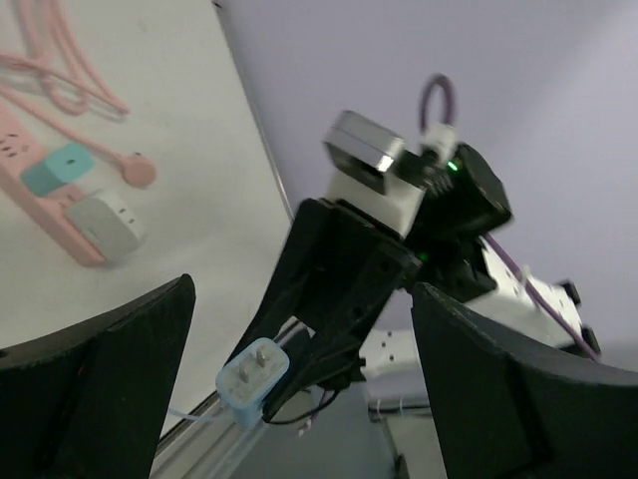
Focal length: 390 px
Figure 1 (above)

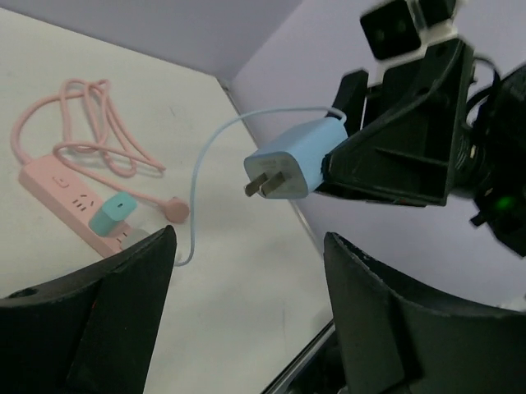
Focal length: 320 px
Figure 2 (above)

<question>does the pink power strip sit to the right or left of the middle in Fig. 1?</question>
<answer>left</answer>
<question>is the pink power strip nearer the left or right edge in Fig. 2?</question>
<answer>left</answer>
